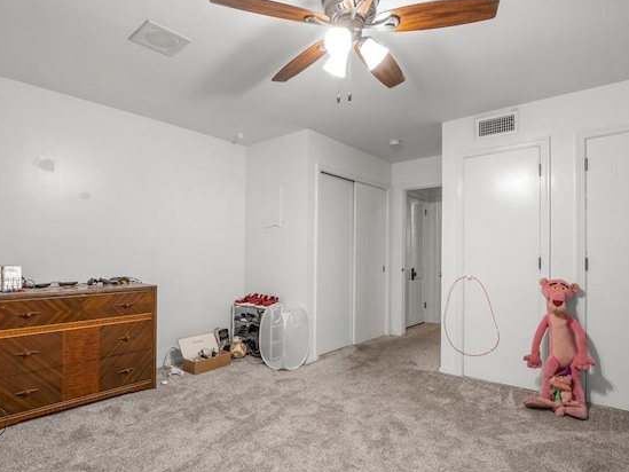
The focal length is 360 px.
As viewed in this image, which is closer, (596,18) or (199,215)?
(596,18)

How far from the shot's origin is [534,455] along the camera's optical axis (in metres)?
2.04

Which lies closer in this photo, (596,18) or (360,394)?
(596,18)

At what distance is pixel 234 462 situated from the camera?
6.41ft

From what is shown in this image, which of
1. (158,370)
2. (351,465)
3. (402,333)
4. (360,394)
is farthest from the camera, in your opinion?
(402,333)

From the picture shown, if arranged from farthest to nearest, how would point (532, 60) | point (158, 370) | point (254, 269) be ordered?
point (254, 269) > point (158, 370) > point (532, 60)

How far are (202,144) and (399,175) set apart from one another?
9.09ft

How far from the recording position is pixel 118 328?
2.84 metres

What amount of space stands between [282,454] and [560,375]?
2.21 m

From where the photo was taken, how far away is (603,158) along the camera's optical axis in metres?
2.84

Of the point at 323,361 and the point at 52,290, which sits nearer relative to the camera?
the point at 52,290

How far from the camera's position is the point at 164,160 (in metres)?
3.79

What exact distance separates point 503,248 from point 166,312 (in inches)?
132

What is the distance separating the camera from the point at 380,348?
4.40m

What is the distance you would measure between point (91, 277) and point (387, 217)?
3.70 metres

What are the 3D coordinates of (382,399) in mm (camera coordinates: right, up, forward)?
(539, -1300, 2842)

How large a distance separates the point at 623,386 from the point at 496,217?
5.22ft

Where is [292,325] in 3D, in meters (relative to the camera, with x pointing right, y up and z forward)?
(-0.22, -0.92, 3.65)

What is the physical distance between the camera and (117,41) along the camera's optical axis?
7.66ft

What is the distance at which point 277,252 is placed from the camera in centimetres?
412

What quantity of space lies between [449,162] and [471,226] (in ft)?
2.22

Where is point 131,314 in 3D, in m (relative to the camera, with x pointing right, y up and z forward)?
(-1.48, -0.64, 2.92)

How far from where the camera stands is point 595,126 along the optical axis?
288 centimetres
